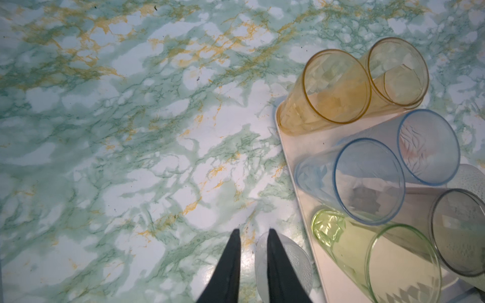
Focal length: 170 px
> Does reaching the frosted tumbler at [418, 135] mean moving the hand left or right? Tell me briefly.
Right!
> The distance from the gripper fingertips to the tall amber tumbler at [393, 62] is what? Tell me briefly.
Distance is 282 mm.
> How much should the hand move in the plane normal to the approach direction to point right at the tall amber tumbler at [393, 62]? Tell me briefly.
The gripper should go 195 mm right and 72 mm up.
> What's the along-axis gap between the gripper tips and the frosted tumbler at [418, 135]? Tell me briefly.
148 mm along the approach axis.
